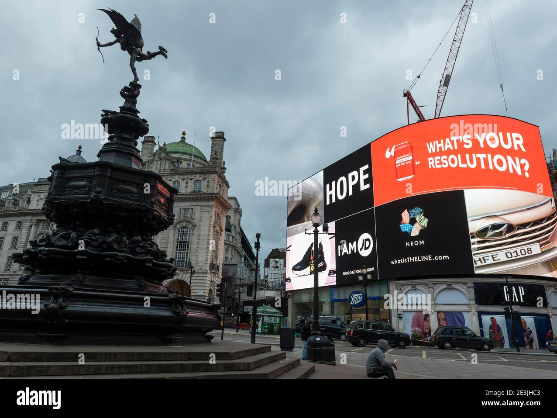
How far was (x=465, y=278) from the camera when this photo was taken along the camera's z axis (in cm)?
3612

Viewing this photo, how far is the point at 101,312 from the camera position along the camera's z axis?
6.39 metres

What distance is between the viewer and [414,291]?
38654 millimetres

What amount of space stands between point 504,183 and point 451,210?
618 cm

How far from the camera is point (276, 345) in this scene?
21983mm

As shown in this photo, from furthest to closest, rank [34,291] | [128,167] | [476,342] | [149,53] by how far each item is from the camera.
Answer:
[476,342] > [149,53] > [128,167] > [34,291]

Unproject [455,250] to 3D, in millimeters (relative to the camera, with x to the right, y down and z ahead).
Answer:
(18382, 4348, 36030)

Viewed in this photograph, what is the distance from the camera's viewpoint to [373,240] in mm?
43062

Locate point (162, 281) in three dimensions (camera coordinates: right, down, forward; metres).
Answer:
(-3.05, 1.89, 9.12)

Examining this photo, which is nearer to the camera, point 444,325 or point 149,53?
point 149,53

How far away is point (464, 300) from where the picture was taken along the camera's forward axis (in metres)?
35.7

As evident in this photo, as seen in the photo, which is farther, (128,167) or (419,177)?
(419,177)

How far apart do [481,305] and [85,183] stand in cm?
3809

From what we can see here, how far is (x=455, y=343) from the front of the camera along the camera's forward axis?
26.9 meters

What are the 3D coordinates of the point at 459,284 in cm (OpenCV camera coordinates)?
(1867, 782, 3597)

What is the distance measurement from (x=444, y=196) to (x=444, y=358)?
23115 mm

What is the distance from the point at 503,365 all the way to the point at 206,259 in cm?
4046

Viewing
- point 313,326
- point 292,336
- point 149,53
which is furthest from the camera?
point 292,336

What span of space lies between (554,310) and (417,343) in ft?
52.4

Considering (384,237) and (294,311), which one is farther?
(294,311)

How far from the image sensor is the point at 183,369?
5.66 meters

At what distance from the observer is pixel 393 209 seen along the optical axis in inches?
1631
